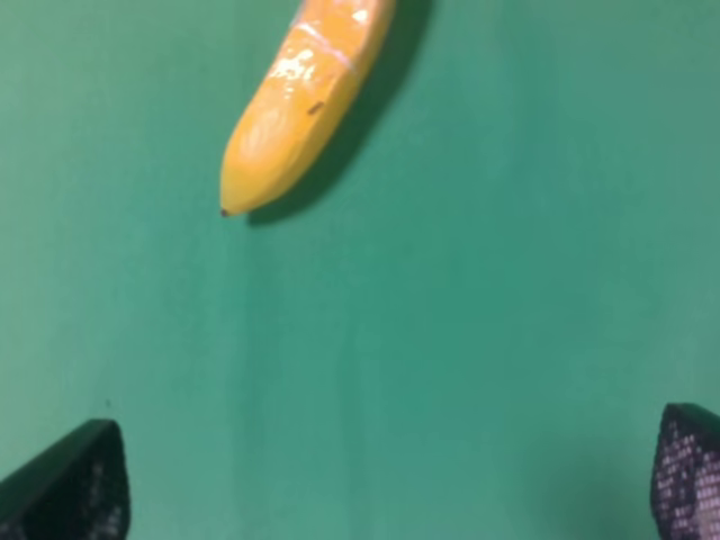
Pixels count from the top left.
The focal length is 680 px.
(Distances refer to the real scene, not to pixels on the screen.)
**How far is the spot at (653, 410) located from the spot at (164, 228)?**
about 23.6 cm

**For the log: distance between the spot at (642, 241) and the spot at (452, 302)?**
about 8.7 cm

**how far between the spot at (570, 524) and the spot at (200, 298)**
about 19.6 cm

